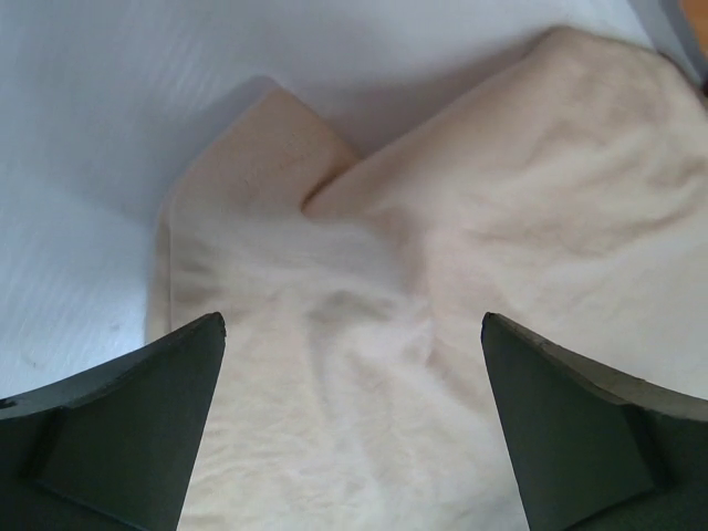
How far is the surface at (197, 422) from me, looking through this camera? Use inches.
4.9
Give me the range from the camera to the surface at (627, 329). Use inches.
10.6
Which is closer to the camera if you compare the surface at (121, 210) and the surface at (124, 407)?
surface at (124, 407)
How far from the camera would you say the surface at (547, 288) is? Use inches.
8.9
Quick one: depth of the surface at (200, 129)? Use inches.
5.3
